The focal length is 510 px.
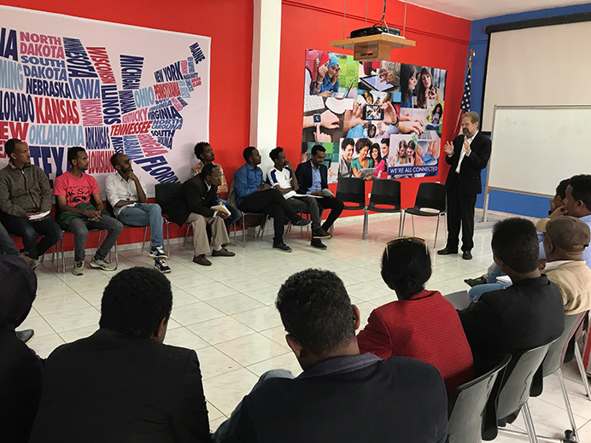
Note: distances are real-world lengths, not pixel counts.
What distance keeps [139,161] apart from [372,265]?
285 cm

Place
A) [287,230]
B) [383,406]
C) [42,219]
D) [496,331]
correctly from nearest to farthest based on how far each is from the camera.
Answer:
[383,406] → [496,331] → [42,219] → [287,230]

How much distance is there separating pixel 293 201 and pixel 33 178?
118 inches

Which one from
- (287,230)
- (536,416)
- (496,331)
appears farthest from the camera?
(287,230)

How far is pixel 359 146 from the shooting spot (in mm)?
7960

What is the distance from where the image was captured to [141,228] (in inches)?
236

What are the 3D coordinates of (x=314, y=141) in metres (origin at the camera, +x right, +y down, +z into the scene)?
(0.28, -1.15, 7.39)

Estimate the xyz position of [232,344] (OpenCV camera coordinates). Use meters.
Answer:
(-0.43, 0.85, 3.52)

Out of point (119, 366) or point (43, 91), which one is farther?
point (43, 91)

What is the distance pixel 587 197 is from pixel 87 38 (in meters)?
4.71

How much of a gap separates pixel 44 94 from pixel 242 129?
240cm

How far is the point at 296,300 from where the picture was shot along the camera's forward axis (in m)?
1.30

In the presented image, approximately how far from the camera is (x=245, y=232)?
6.91m

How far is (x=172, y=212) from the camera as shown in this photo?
5529 millimetres

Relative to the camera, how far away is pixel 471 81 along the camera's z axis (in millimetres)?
9208

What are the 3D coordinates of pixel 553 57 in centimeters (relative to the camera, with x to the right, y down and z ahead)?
(410, -260, 821)

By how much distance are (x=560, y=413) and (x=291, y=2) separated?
574 centimetres

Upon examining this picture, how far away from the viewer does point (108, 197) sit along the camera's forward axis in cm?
533

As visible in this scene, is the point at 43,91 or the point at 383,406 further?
the point at 43,91

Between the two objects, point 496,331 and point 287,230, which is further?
point 287,230

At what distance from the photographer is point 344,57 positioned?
751 centimetres

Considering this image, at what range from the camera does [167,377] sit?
1.25m

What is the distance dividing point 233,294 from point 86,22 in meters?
3.14
